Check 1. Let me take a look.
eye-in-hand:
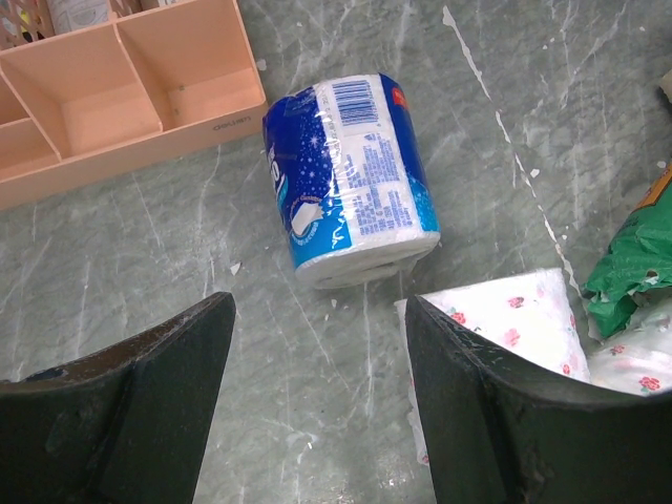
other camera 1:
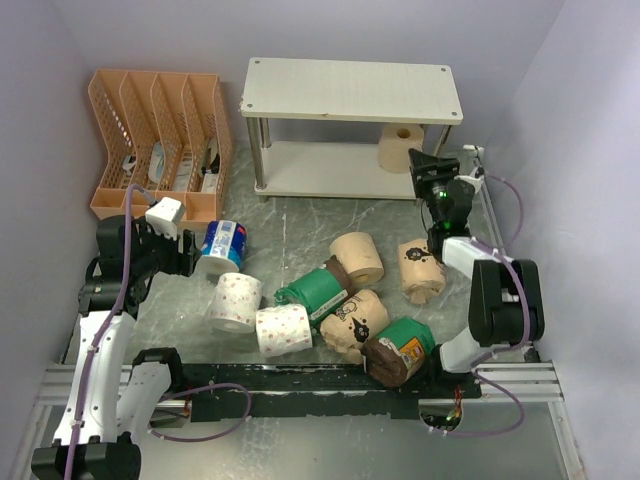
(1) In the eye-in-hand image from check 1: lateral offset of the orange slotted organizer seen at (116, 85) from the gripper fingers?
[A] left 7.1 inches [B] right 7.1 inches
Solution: A
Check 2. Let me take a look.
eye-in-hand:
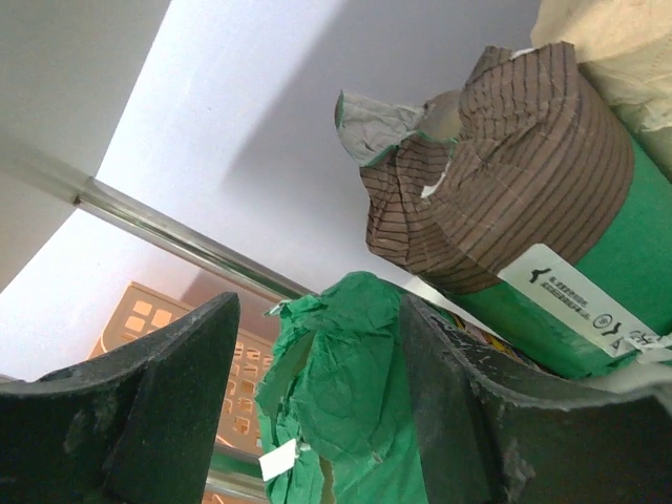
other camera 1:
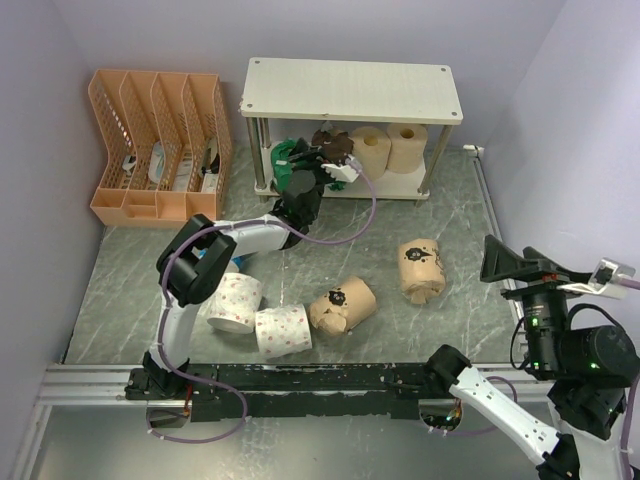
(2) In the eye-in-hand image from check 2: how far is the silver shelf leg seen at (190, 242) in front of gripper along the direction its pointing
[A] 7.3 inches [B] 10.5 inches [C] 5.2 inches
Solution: C
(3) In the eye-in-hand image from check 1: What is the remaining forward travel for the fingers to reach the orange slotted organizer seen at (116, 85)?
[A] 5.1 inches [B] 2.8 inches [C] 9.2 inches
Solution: C
